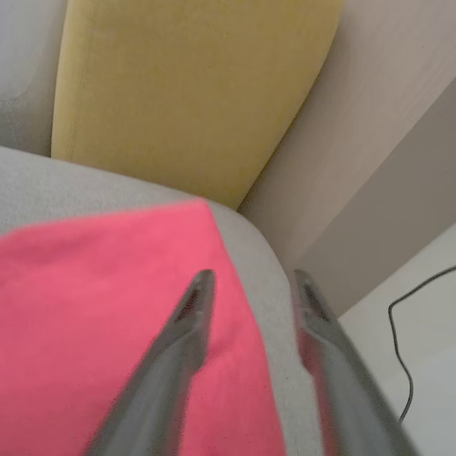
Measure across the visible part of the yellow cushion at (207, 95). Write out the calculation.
Actual size ≈ 30.3 cm
Endpoints: (57, 81), (300, 105)
Size in pixels = √((300 − 57)² + (105 − 81)²) = 244 px
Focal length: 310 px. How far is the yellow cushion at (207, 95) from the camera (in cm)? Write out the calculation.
Depth = focal length × actual size / size in pixels = 310 × 30.3 / 244 = 38.5 cm
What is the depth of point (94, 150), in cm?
40.6
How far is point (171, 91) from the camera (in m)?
0.375
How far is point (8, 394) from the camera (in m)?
0.164
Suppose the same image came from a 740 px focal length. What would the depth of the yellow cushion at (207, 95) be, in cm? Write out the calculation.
Depth = focal length × actual size / size in pixels = 740 × 30.3 / 244 = 91.9 cm
